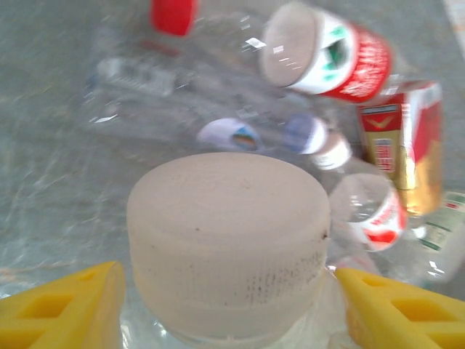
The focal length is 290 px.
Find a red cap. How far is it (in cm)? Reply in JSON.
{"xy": [171, 16], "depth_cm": 15.8}
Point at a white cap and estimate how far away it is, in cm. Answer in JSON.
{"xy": [335, 153], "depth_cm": 24.5}
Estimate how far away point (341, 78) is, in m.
0.22
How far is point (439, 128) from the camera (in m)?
0.29
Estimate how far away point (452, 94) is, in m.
0.44
